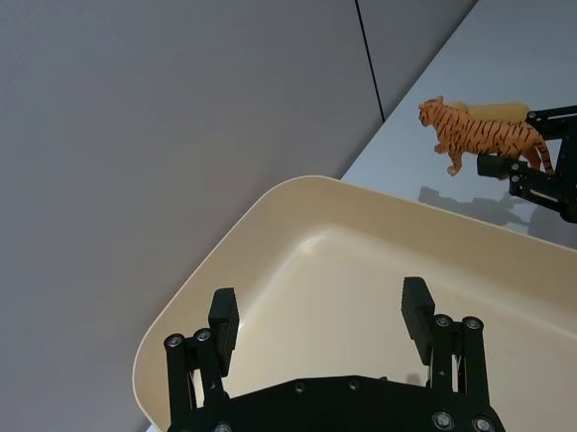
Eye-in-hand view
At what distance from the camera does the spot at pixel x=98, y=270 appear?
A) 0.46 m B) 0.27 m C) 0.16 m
B
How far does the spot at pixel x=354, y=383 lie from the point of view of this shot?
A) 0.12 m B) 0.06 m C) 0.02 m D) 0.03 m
A
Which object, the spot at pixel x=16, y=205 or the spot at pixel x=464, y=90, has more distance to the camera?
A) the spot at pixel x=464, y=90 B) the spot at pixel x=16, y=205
A
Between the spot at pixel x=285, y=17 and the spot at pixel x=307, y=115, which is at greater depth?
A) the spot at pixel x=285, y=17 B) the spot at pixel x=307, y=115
B
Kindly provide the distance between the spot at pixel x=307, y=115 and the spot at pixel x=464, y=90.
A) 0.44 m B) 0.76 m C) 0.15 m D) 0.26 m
D
